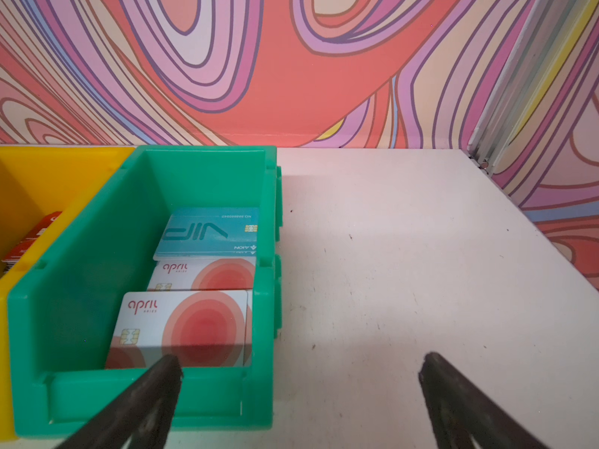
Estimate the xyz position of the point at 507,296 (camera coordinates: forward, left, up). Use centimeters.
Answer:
(21.0, -17.6, -5.7)

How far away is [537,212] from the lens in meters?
0.342

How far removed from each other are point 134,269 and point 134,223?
0.032m

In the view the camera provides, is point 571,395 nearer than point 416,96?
Yes

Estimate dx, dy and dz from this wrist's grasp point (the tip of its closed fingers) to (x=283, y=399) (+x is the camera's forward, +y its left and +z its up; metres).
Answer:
(0.063, 0.010, -0.052)

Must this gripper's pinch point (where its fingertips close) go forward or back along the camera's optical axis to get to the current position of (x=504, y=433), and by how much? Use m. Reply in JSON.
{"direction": "back", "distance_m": 0.037}

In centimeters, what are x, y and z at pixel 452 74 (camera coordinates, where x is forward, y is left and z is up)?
(36.2, -22.2, 20.4)

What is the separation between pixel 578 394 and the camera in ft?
0.526

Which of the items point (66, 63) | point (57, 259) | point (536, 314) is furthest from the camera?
point (66, 63)

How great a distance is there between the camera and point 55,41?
1.135 feet

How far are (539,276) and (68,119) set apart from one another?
0.648 metres

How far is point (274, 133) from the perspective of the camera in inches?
16.39

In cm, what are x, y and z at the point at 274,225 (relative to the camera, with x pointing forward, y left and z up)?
(15.3, 1.5, -0.1)

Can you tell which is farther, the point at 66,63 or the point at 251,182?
the point at 66,63

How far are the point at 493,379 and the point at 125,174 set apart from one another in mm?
290

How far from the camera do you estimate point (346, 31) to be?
334 millimetres

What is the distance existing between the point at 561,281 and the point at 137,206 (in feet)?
1.205

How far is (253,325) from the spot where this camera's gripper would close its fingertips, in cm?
3.5

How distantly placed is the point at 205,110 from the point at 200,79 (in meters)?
0.041

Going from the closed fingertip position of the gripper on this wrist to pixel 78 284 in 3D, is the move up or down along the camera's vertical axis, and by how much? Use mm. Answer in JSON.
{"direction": "up", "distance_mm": 19}

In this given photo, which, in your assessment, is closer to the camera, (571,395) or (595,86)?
(571,395)

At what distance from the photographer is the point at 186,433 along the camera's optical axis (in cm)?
14.5

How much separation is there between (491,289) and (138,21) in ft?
1.636

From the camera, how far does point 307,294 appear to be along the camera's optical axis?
0.210 m

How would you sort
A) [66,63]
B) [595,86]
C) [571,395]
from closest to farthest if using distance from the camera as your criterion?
[571,395] → [595,86] → [66,63]

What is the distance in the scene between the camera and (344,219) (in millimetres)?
277

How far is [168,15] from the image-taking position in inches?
12.93
